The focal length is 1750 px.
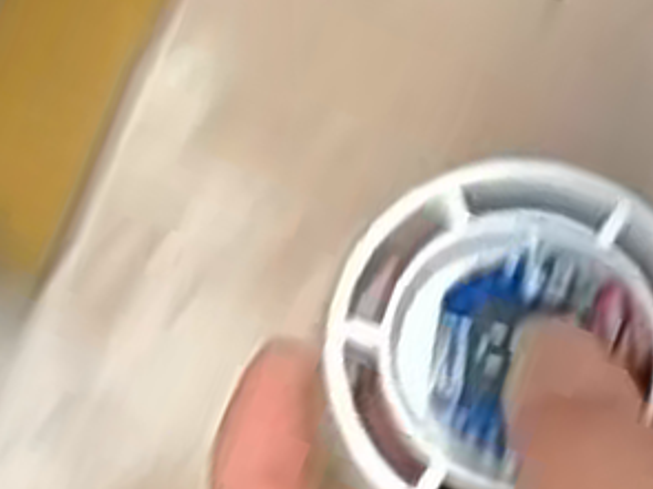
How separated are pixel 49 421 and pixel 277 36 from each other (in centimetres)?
7.9

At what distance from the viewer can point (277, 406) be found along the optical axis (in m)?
0.26

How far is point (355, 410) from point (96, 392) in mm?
75

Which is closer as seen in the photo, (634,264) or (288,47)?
(634,264)

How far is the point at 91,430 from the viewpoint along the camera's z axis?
29.5 centimetres

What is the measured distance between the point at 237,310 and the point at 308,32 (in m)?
0.05

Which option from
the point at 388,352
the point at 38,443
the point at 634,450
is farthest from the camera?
the point at 38,443

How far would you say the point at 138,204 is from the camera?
1.002ft

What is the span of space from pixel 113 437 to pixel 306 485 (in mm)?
55

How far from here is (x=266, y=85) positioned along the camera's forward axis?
313mm

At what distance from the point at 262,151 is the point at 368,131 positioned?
0.02 meters

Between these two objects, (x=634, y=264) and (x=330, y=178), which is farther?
(x=330, y=178)

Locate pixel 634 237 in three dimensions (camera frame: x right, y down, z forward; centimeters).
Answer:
(4.3, -0.1, 24.2)

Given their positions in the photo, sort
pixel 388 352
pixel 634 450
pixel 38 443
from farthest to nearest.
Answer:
pixel 38 443 → pixel 388 352 → pixel 634 450

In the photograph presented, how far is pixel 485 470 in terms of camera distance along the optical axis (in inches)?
9.24

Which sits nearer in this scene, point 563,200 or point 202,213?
point 563,200

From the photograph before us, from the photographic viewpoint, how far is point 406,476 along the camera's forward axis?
0.23m

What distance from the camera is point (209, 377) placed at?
29.6 cm

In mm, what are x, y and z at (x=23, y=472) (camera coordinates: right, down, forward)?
(-50, 38, 294)

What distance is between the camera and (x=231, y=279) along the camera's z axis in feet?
0.99

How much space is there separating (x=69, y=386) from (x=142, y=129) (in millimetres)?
47

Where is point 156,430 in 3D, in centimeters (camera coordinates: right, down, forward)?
(-2.8, 3.1, 29.4)

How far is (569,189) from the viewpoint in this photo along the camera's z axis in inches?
9.64
